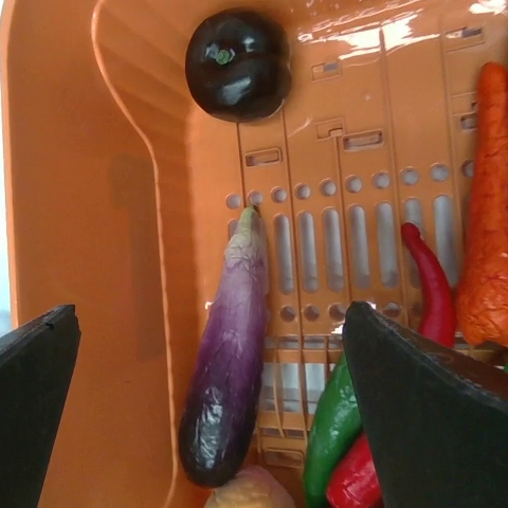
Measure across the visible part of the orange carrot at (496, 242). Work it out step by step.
Physical size ≈ 14.1 cm
Edges: (496, 64), (496, 344)
Size in pixels = 344 - 64 = 280 px
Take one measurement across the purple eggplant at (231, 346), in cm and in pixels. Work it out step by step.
Physical size ≈ 3.8 cm
Edges: (201, 339), (263, 355)
Size in pixels = √((263 - 201)² + (355 - 339)²) = 64 px
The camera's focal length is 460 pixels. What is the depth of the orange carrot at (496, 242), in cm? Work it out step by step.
Distance = focal length · physical size / size in pixels = 460 · 14.1 / 280 = 23.2 cm
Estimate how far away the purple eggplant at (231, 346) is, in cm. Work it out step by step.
Distance = focal length · physical size / size in pixels = 460 · 3.8 / 64 = 27.3 cm
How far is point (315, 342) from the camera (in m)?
0.285
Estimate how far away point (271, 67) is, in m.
0.250
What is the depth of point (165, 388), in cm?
28.1
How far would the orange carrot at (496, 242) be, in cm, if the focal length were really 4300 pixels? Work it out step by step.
Distance = focal length · physical size / size in pixels = 4300 · 14.1 / 280 = 216.5 cm
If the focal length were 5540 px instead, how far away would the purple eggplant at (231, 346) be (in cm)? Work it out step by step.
Distance = focal length · physical size / size in pixels = 5540 · 3.8 / 64 = 328.9 cm
